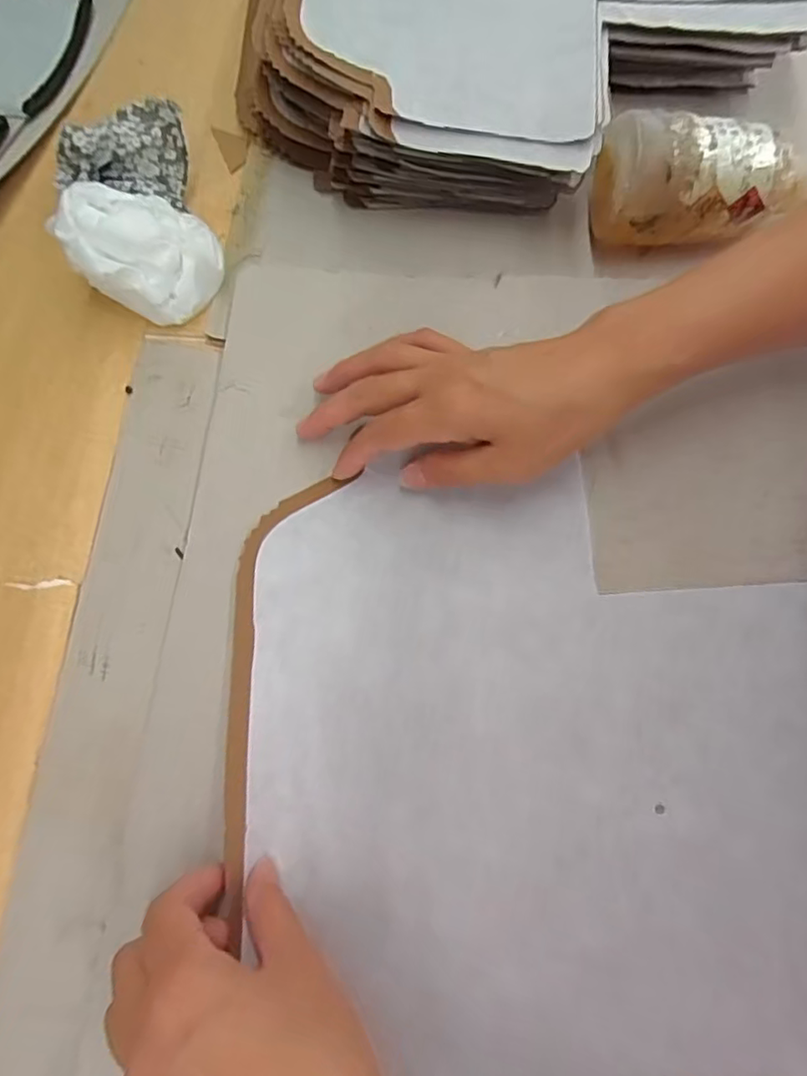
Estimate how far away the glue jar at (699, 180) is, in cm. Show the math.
Edges: (591, 182), (806, 182)
True span ≈ 12.6 cm
Apparent span = 806 − 591 = 215 px
Focal length ≈ 600 px
Distance from the camera = focal length × true span ÷ apparent span = 600 × 12.6 ÷ 215 = 35.2 cm
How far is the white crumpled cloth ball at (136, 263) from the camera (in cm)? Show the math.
Edges: (58, 202), (217, 292)
True span ≈ 11.0 cm
Apparent span = √((217 − 58)² + (292 − 202)²) = 183 px
Distance from the camera = focal length × true span ÷ apparent span = 600 × 11.0 ÷ 183 = 36.1 cm
